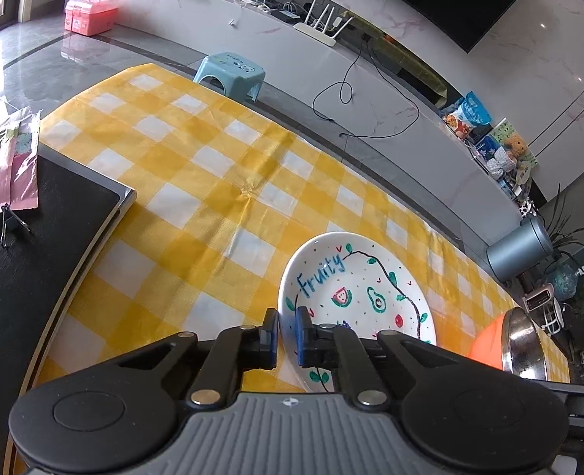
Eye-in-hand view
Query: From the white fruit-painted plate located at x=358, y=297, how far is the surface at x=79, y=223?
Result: 185 mm.
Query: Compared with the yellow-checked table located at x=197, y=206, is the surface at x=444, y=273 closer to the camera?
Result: No.
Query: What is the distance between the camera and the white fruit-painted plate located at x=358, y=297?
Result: 199 mm.
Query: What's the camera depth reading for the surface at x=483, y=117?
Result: 1126 mm.
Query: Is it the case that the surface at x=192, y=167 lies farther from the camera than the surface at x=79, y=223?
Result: Yes.
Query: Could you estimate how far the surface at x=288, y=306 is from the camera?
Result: 163 mm.
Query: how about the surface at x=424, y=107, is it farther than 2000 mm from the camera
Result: No.
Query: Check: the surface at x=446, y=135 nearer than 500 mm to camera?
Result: No.
